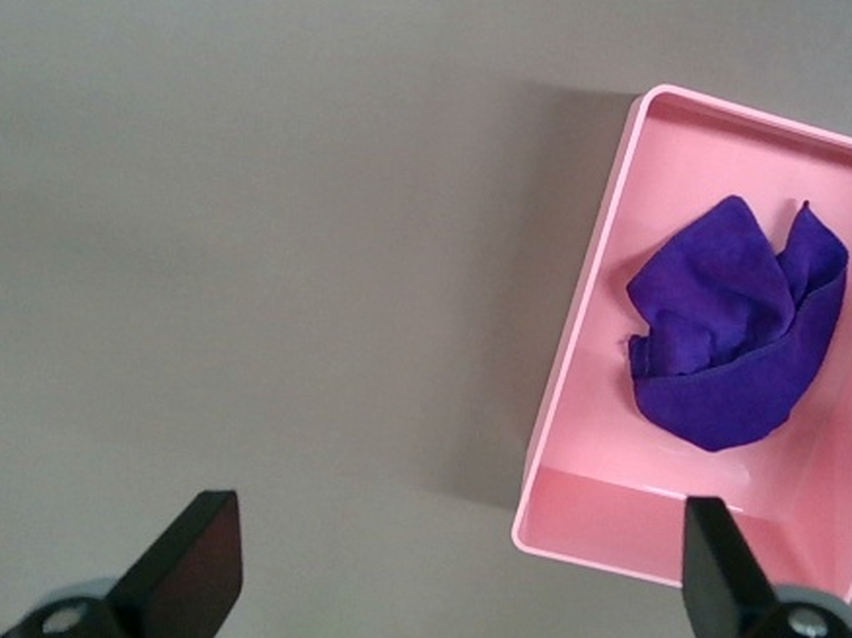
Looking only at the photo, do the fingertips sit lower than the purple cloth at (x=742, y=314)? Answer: yes
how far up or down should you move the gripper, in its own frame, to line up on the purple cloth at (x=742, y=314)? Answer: 4.0 cm down
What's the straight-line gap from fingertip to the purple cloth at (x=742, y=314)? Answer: roughly 42.2 cm
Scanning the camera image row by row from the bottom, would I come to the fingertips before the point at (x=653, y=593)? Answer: no
